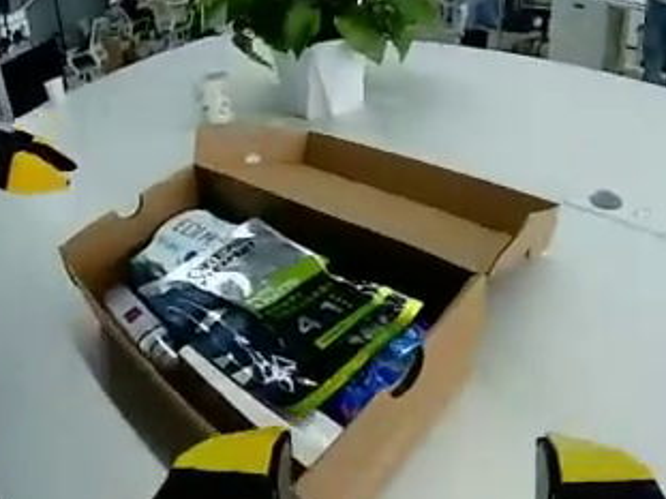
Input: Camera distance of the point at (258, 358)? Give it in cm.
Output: The distance between the lens and the point at (258, 358) is 24 centimeters.
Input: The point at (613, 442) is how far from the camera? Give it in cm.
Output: The estimated depth of the point at (613, 442) from the camera is 22 centimeters.
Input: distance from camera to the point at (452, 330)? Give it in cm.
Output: Seen from the camera, the point at (452, 330) lies at a depth of 22 centimeters.
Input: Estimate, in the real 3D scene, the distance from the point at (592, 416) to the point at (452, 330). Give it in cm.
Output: Between the point at (592, 416) and the point at (452, 330), the distance is 12 centimeters.
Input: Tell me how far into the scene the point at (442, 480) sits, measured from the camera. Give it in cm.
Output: Relative to the camera, the point at (442, 480) sits at a depth of 23 centimeters.
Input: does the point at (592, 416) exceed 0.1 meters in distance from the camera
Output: yes
